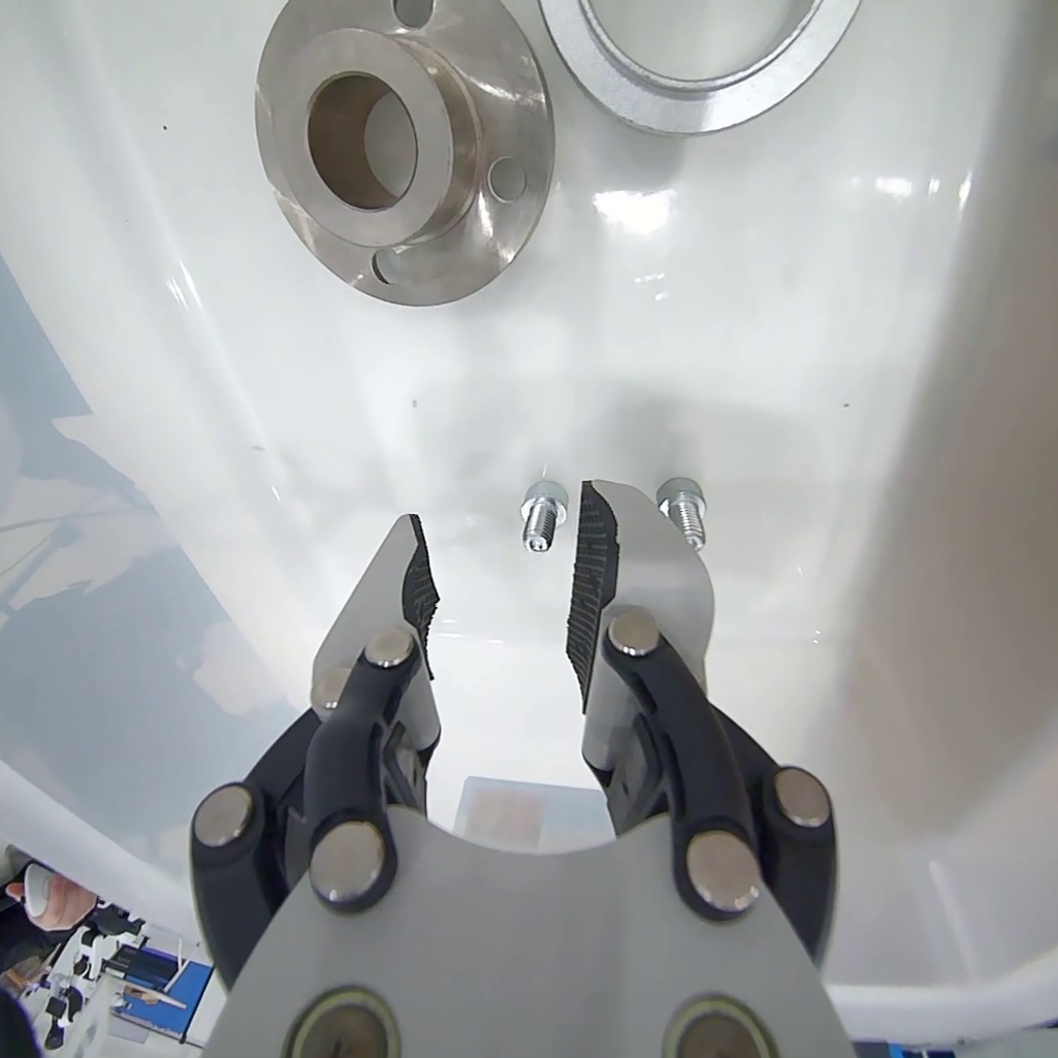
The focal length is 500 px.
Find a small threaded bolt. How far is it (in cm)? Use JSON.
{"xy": [546, 501], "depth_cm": 13.7}
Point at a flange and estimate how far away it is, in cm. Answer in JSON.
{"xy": [463, 73], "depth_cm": 7.7}
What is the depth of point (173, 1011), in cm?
406.9
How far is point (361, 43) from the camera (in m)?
0.068
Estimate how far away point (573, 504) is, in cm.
14.2
